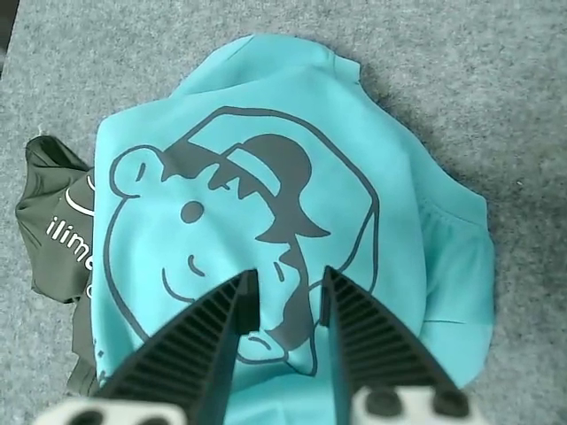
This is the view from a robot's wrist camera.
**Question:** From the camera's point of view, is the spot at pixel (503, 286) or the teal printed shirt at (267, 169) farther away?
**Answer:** That would be the spot at pixel (503, 286).

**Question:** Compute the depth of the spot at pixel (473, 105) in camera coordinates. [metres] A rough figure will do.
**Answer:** Looks like 0.26 metres.

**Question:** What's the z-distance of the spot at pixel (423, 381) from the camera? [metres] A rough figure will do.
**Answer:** I'd say 0.08 metres.

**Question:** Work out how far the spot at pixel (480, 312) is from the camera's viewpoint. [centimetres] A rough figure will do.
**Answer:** Somewhere near 22 centimetres.

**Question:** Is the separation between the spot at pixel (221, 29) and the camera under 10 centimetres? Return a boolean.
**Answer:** false

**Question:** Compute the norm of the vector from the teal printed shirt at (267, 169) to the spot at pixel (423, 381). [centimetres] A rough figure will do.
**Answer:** I get 12 centimetres.

